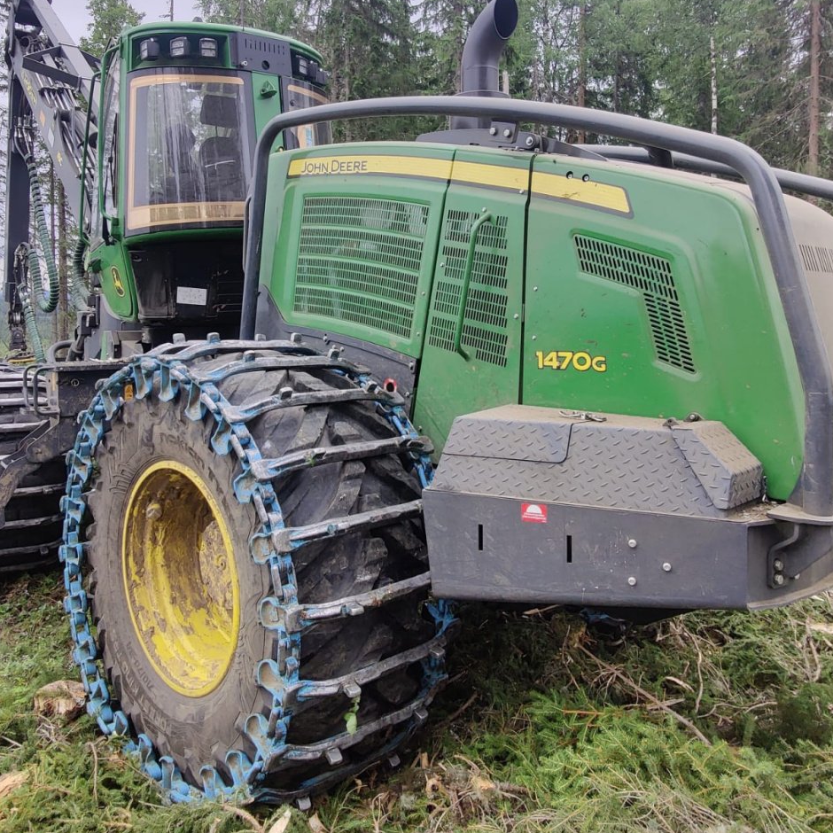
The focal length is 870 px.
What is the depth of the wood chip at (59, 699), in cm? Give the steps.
Endpoints: (33, 699), (86, 699)
Physical size ~ 21.7 cm
Size in pixels = 86 - 33 = 53 px
Distance from the camera = focal length * physical size / size in pixels = 870 * 21.7 / 53 = 356.2 cm
